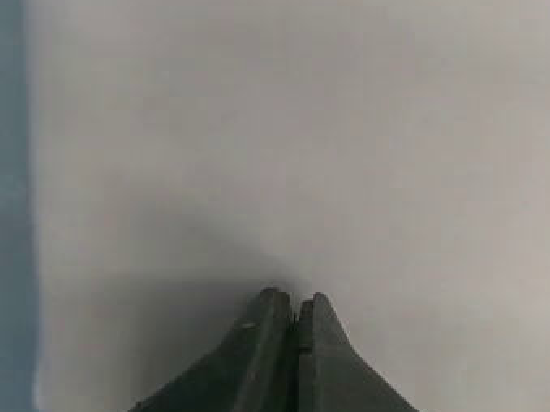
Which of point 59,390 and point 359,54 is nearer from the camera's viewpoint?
point 359,54

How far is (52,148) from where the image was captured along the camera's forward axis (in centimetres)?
16.9

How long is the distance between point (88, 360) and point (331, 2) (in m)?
0.107

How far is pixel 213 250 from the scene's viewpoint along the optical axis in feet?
0.565

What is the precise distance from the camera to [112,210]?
0.171 metres

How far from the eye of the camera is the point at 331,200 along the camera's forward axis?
168 mm

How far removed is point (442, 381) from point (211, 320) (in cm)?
6.1

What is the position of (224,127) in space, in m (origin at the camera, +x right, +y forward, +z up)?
(-0.011, 0.166, 0.018)

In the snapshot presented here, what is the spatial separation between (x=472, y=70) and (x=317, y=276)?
0.201 ft

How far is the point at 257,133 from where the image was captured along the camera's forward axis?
166 millimetres

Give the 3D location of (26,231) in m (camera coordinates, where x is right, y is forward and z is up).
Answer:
(-0.061, 0.178, -0.006)

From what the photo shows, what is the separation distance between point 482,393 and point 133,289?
9.3cm

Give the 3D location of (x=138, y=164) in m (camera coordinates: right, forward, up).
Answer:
(-0.032, 0.168, 0.010)

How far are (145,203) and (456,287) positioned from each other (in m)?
0.079

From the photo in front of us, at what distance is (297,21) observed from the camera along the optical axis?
16.1 centimetres

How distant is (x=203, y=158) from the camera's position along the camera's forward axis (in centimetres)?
16.7

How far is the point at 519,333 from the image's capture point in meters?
0.175

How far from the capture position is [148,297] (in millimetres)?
176

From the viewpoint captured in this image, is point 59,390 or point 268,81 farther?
point 59,390
